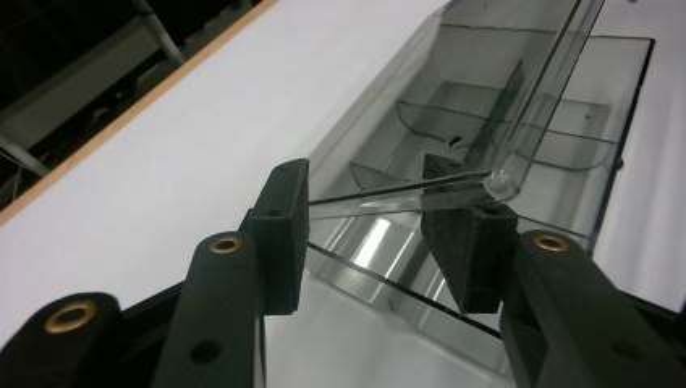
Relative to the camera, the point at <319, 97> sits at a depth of 30.5 cm.
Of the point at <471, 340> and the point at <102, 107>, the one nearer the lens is the point at <471, 340>.
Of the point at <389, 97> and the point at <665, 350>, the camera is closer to the point at <665, 350>.
